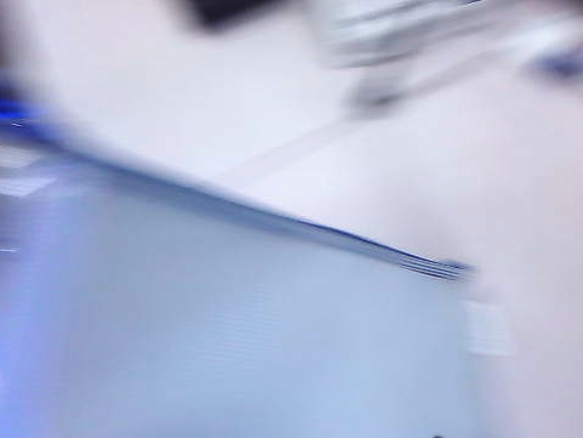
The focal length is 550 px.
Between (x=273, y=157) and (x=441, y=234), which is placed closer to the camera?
(x=441, y=234)

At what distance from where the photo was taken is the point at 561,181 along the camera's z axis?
46.8 centimetres

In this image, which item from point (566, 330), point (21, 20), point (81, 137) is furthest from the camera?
point (21, 20)

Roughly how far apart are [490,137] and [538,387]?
228mm

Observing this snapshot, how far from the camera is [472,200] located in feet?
1.562

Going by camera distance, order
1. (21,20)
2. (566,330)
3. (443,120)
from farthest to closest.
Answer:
(21,20), (443,120), (566,330)

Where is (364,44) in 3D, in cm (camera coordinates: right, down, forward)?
(7.5, -18.0, 57.3)

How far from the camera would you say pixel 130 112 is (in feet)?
2.036

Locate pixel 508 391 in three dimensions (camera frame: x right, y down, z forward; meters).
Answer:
(0.156, 0.124, 0.391)

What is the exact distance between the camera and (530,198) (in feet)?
1.528

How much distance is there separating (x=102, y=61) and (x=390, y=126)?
1.192 feet

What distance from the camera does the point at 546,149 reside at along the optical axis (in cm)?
48.7

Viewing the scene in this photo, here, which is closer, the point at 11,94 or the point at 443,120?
the point at 11,94

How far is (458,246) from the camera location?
1.499 ft

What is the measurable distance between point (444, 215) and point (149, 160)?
304 millimetres

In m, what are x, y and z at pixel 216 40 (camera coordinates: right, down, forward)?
(-0.087, -0.207, 0.650)

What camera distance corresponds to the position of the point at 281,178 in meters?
0.532

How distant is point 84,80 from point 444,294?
1.588 ft

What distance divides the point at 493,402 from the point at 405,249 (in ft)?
0.455

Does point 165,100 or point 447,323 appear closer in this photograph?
point 447,323

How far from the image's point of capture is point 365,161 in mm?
521

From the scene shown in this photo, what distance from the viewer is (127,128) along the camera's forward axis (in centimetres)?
61.0

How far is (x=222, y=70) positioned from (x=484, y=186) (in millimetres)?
315
